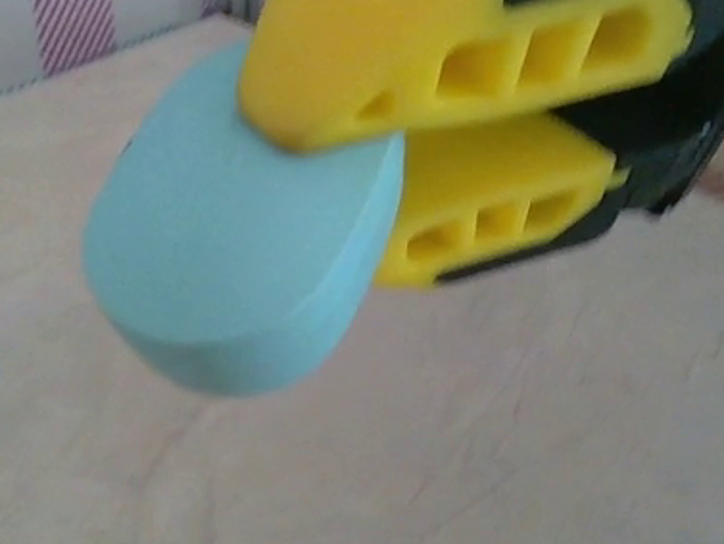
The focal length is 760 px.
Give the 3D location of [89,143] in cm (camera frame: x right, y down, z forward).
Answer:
(-19.9, -9.4, 54.2)

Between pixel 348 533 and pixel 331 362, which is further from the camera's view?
pixel 331 362

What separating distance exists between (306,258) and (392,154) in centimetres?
2.2

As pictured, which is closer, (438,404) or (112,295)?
(112,295)

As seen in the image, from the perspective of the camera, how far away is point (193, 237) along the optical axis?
10.3cm

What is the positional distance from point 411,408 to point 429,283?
0.239 metres

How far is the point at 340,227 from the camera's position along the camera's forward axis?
0.104 meters

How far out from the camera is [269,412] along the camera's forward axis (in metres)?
0.364

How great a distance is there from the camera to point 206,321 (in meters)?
0.098

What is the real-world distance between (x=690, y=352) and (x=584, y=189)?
1.127ft

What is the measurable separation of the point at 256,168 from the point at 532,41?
0.142 ft

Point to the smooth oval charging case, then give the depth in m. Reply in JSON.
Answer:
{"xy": [221, 264], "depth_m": 0.101}

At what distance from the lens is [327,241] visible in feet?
0.336

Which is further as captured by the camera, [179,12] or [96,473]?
[179,12]

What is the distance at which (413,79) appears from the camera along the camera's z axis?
0.105 m

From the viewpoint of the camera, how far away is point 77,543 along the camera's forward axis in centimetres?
29.0

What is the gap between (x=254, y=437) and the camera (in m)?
0.350

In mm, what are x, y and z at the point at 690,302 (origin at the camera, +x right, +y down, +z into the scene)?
(202, 20, 488)
